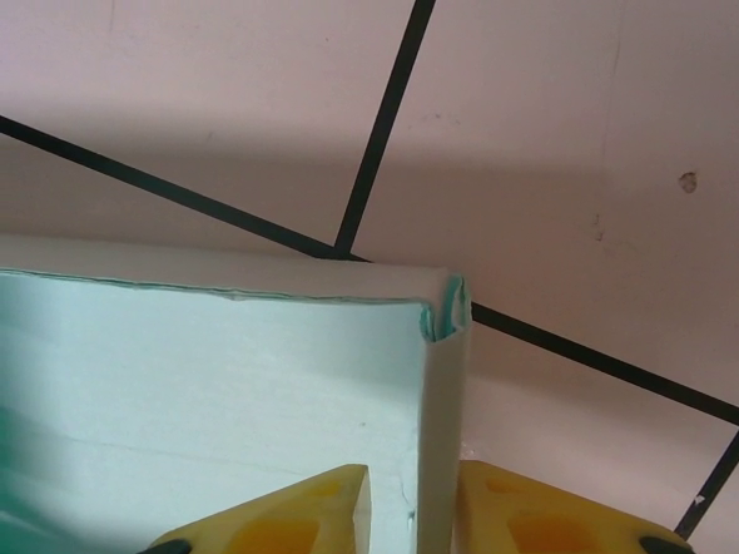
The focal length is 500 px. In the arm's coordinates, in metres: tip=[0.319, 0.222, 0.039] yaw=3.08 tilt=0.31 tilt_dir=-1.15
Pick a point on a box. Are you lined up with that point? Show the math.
Box: at (189, 376)
Where the gripper would land: (423, 437)
Gap right in the picture ≈ -0.056 m
Gap up in the picture ≈ 0.014 m
Picture right, in the arm's axes = (cos(yaw), sin(yaw)) = (cos(3.08), sin(3.08)) = (-0.998, 0.062)
Picture up, in the arm's axes = (-sin(yaw), cos(yaw)) = (-0.062, -0.998)
Move = gap right * picture right + gap up * picture up = -0.056 * (-0.998, 0.062) + 0.014 * (-0.062, -0.998) = (0.055, -0.017) m
Target = tip + move = (0.319, 0.222) + (0.055, -0.017) = (0.374, 0.205) m
Distance to move = sqrt(0.055^2 + (-0.017)^2) = 0.058 m
Lined up (within 0.02 m)? 0.058 >= 0.02, so no
